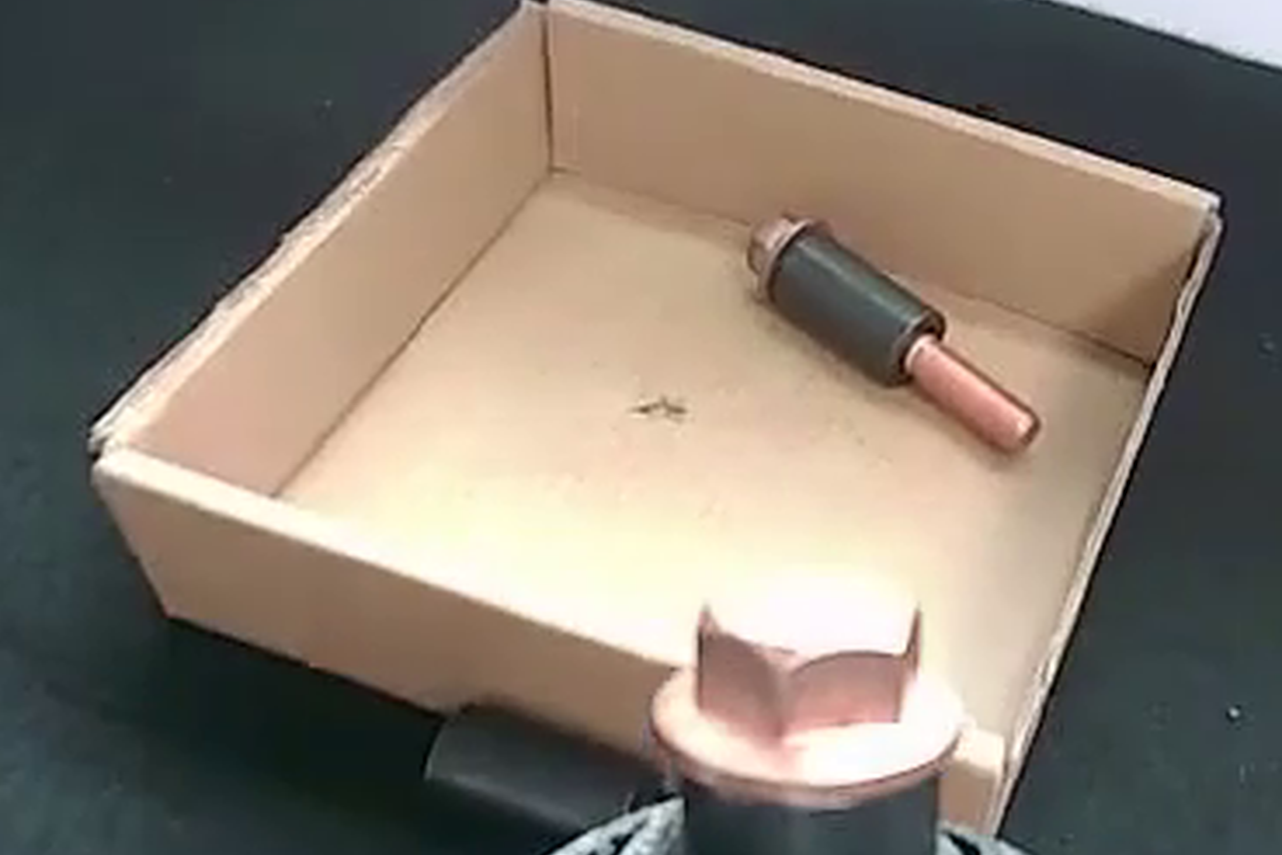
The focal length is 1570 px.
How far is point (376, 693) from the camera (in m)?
0.289
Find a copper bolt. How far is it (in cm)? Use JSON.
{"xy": [807, 689], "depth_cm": 10.6}
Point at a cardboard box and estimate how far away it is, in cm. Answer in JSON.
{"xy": [453, 592], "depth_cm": 25.1}
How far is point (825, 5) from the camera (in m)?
0.446
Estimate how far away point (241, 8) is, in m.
0.426
